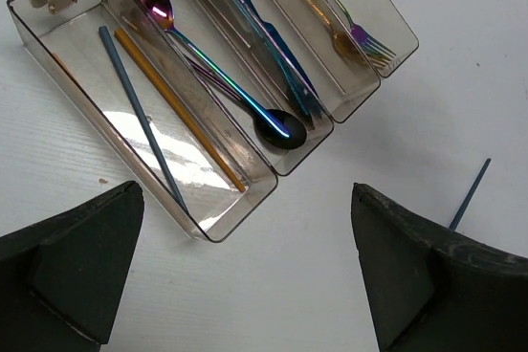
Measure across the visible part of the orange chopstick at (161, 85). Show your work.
True size ≈ 18.9 cm
Endpoints: (116, 29), (245, 190)
Size in the image = sqrt((245 - 116)^2 + (190 - 29)^2) = 206 px
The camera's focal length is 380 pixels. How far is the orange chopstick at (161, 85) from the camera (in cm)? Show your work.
Depth = focal length * true size / size in the image = 380 * 18.9 / 206 = 34.9 cm
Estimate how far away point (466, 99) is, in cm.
52.1
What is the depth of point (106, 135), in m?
0.318
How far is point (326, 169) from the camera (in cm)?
40.8
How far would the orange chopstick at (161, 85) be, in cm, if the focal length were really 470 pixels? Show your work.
Depth = focal length * true size / size in the image = 470 * 18.9 / 206 = 43.1 cm
